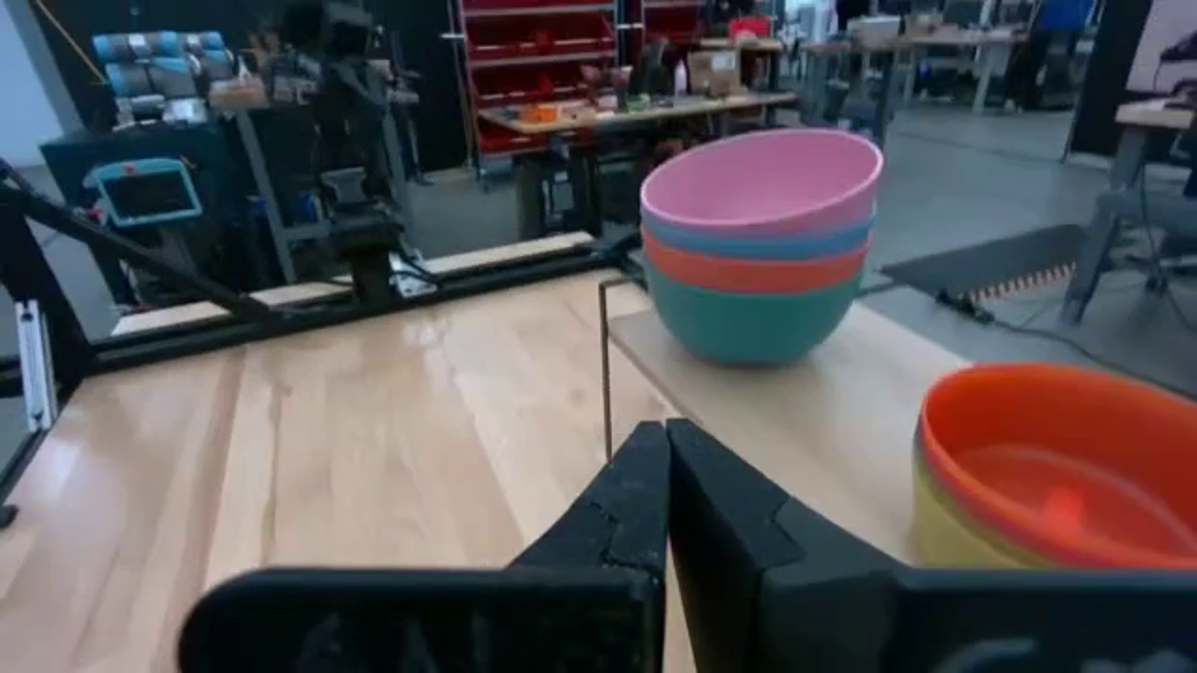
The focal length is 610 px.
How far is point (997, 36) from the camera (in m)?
5.095
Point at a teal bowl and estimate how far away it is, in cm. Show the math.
Position in the image: (737, 328)
Opposite edges: (659, 310), (839, 323)
Span in pixels = sqrt((839 - 659)^2 + (323 - 310)^2) = 180 px
Physical span ≈ 11.2 cm
Depth = focal length * physical span / span in pixels = 610 * 11.2 / 180 = 38.0 cm
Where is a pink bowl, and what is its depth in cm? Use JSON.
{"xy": [767, 184], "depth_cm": 44.0}
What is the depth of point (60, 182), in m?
2.216
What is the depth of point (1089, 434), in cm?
25.9
